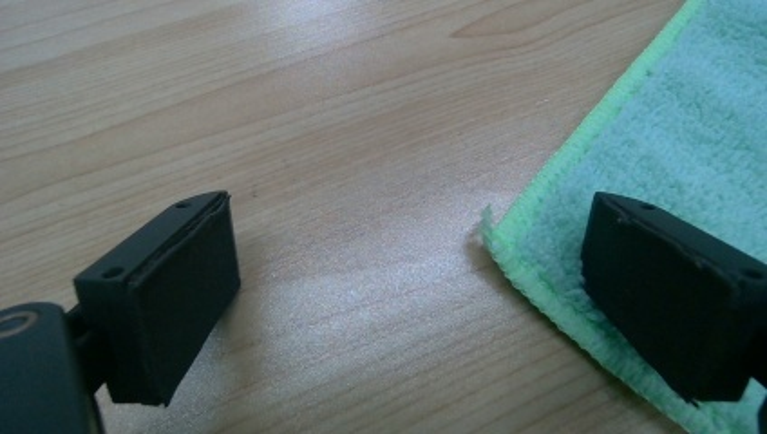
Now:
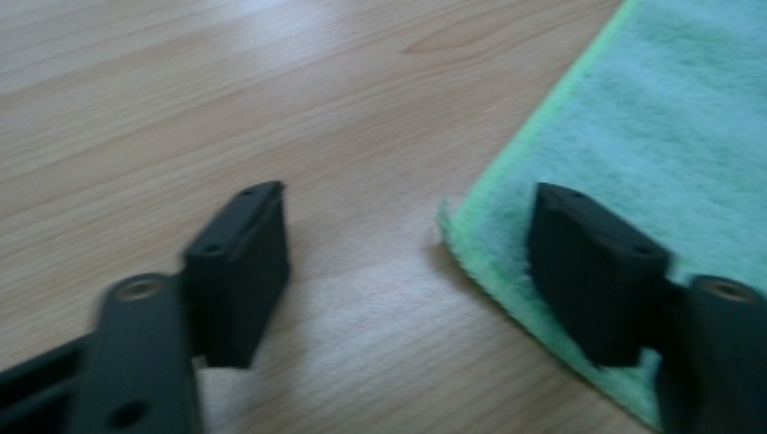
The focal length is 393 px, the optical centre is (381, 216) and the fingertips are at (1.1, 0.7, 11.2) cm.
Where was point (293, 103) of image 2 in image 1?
[327, 87]
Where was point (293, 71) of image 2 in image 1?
[327, 53]
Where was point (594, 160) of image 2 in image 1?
[655, 167]
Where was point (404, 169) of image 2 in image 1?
[448, 160]
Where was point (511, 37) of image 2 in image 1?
[567, 24]
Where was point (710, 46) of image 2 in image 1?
out of view
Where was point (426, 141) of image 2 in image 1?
[472, 133]
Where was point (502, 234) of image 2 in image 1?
[552, 243]
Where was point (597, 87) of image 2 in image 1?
[661, 87]
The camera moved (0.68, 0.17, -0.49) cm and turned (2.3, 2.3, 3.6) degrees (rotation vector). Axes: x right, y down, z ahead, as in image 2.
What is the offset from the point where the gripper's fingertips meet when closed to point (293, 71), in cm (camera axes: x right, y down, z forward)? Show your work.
Same point in image 1: (327, 53)
Lens distortion: small
With the camera's turn undone = (327, 53) rotated by (-2.3, -2.3, -3.6) degrees = (302, 74)
Disparity in x = 302 - 293 = 9 px, too small to triangulate
Depth by eye: about 13.6 cm
Right of the camera = (x - centre x) * depth / focal length = (293 - 381) * 13.6 / 393 = -3.0 cm
Down from the camera = (y - centre y) * depth / focal length = (71 - 216) * 13.6 / 393 = -5.0 cm
From the fingertips = (right, down, depth) - fingertips = (-3.0, -5.0, 13.6) - (1.1, 0.7, 11.2) = (-4.1, -5.7, 2.4) cm
Is that point where the fingertips would close? no
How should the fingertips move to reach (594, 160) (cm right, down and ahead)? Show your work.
Same point in image 1: (655, 167)
Lens distortion: small
With the camera's turn undone = (655, 167) rotated by (-2.3, -2.3, -3.6) degrees = (628, 168)
Disparity in x = 628 - 594 = 34 px
Pixels from centre = 628 - 381 = 247 px
Depth = (focal length * move right - pixels from centre * move ahead) / disparity = (393 * 0.68 - 247 * (-0.49)) / 34 = (267.24 - (-121.03)) / 34 = 388.27 / 34 = 11.4 cm
Right of the camera = (x - centre x) * depth / focal length = (594 - 381) * 11.4 / 393 = 6.2 cm
Down from the camera = (y - centre y) * depth / focal length = (160 - 216) * 11.4 / 393 = -1.6 cm
From the fingertips = (right, down, depth) - fingertips = (6.2, -1.6, 11.4) - (1.1, 0.7, 11.2) = (5.1, -2.3, 0.2) cm
Is that point where the fingertips would close? no
